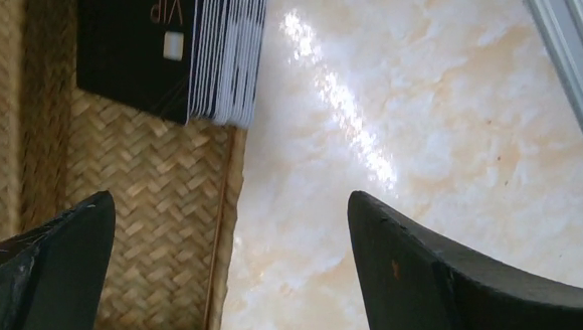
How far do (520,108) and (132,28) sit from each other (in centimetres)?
20.2

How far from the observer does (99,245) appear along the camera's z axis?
12.5 centimetres

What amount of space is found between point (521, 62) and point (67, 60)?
22.7cm

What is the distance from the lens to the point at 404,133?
23.7 cm

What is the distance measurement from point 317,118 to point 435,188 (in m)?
0.079

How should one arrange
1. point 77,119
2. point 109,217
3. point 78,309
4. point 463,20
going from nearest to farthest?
point 78,309
point 109,217
point 77,119
point 463,20

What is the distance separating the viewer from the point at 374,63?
0.223 m

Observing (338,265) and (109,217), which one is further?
(338,265)

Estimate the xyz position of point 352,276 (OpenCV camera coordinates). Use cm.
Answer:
(3.4, 6.4, 26.1)

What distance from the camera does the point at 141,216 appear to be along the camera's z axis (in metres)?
0.224

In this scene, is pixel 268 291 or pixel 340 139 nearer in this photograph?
pixel 340 139

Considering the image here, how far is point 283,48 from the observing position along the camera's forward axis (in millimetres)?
213

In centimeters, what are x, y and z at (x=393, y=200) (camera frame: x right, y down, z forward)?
(5.5, 1.9, 24.9)

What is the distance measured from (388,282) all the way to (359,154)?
5.06 inches

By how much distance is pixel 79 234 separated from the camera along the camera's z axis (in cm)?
11.0

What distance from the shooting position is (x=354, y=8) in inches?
8.36

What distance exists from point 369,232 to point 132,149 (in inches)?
5.26

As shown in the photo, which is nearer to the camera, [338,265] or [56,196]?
[56,196]

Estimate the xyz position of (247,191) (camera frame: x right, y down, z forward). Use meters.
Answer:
(-0.024, 0.014, 0.234)

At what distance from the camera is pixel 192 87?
147 mm

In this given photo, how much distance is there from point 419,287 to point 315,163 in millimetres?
142

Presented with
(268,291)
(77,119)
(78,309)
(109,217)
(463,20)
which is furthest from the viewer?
(268,291)

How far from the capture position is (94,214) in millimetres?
120
